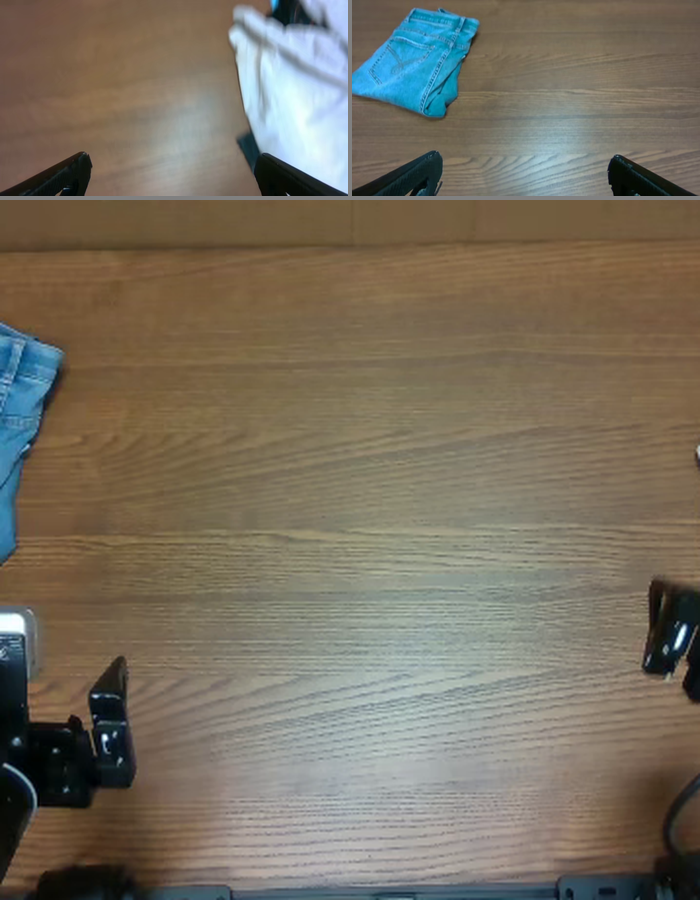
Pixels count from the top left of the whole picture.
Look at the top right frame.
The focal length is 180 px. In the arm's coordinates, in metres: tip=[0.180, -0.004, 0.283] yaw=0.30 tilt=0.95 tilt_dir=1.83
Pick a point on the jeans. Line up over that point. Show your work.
Jeans: at (418, 62)
Spot straight below the gripper: (518, 183)
Offset right in the picture ≈ -0.252 m
Offset up in the picture ≈ 0.263 m
Picture right, in the arm's axes = (cos(yaw), sin(yaw)) = (cos(0.30), sin(0.30)) = (0.955, 0.296)
Picture up, in the arm's axes = (-sin(yaw), cos(yaw)) = (-0.296, 0.955)
Move = offset right × picture right + offset up × picture up = -0.252 × (0.955, 0.296) + 0.263 × (-0.296, 0.955) = (-0.319, 0.177) m
Goal = tip + move = (0.180, -0.004) + (-0.319, 0.177) = (-0.139, 0.173) m
Distance to move = √((-0.319)² + 0.177²) = 0.365 m
Lined up already (within 0.02 m)? 0.365 ≥ 0.02, so no
